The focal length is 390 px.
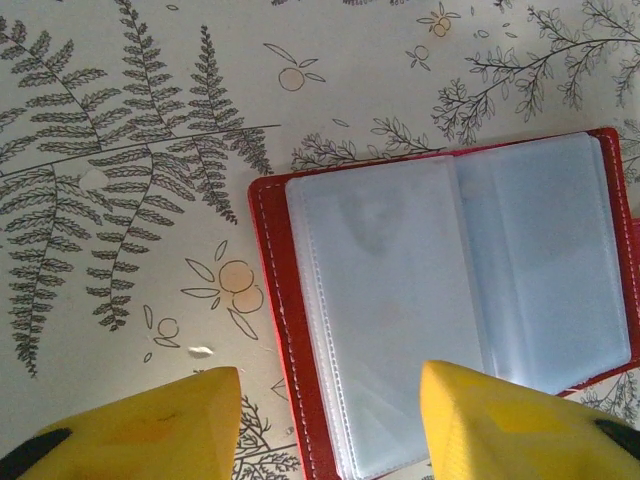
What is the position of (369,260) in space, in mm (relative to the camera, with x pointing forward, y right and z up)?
(121, 14, -6)

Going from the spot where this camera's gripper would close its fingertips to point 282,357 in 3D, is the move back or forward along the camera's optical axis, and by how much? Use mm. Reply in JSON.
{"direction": "forward", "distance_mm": 24}

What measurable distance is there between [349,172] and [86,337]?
8.9 centimetres

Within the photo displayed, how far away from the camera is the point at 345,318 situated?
0.12 meters

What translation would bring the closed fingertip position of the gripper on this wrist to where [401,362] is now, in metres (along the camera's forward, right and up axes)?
(0.029, 0.023, -0.004)

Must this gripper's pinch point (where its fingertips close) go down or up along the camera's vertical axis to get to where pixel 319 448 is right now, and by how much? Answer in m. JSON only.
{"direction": "down", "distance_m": 0.030}

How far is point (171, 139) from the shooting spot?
0.380 feet

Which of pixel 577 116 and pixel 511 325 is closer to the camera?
pixel 511 325

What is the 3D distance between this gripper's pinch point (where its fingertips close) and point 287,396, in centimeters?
3.2

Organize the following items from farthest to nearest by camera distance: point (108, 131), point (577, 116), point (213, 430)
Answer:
point (577, 116) > point (108, 131) > point (213, 430)

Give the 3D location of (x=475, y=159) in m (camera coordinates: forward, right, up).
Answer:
(0.138, 0.054, 0.029)

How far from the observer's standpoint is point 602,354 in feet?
0.51

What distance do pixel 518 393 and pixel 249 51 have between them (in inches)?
4.69

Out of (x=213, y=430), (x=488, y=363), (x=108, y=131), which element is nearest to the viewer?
(x=213, y=430)

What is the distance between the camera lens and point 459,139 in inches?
5.83

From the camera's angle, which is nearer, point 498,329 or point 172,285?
point 172,285

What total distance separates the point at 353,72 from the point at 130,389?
123 mm

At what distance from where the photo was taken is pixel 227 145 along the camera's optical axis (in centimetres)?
12.1

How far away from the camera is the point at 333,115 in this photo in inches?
5.20

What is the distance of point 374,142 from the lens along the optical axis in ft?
0.45

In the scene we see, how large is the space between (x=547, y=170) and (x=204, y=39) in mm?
131

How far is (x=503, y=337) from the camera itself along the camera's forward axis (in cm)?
14.1

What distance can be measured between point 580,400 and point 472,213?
10.0cm

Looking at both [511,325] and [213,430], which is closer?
[213,430]

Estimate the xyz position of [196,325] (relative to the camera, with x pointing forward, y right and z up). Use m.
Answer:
(0.117, -0.038, -0.025)

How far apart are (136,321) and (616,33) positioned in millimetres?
231

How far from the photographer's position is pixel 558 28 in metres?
0.17
